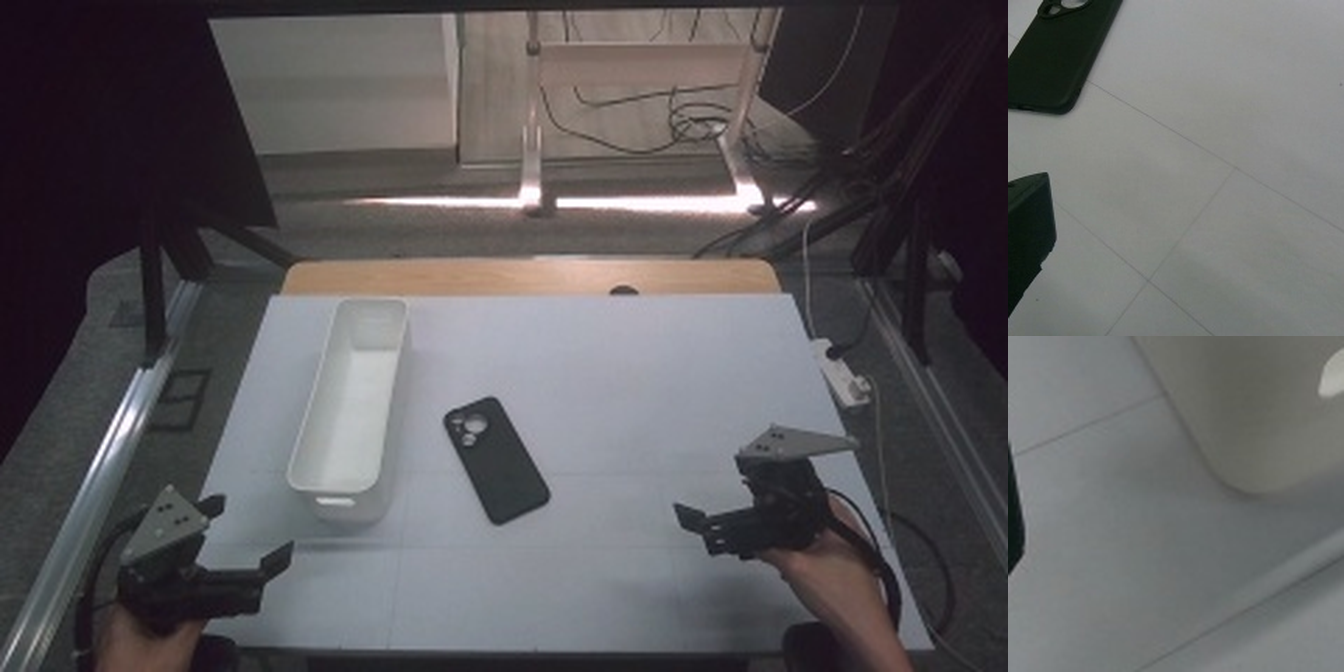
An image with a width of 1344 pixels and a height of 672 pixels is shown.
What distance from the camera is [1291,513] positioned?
212 millimetres

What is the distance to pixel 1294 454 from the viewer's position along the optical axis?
0.629 ft

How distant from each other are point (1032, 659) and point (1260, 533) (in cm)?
8.1

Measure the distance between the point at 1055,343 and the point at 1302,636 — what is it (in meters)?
0.16

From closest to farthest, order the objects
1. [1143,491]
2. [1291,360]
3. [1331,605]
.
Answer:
1. [1291,360]
2. [1331,605]
3. [1143,491]

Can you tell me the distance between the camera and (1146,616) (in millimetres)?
200

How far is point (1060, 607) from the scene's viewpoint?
0.671 feet

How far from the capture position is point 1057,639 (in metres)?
0.20

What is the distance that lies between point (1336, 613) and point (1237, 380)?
0.08 metres

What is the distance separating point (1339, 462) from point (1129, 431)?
3.13 inches

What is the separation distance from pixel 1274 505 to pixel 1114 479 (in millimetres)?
58

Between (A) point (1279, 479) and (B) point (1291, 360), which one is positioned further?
(A) point (1279, 479)

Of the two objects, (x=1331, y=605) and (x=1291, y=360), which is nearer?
(x=1291, y=360)

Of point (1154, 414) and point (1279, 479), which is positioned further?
point (1154, 414)

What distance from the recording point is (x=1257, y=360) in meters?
0.14

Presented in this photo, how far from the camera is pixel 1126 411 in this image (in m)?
0.24

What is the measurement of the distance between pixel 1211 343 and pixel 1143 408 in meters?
0.09

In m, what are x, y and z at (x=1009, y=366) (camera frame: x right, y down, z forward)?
(-0.065, -0.055, 0.259)

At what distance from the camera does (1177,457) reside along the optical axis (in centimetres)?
22.9

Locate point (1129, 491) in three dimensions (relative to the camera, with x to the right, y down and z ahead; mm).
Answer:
(-16, -5, 224)

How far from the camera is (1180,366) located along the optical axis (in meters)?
0.19

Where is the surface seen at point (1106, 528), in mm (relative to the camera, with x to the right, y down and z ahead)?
(-23, 8, 217)

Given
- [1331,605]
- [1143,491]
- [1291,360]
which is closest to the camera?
[1291,360]
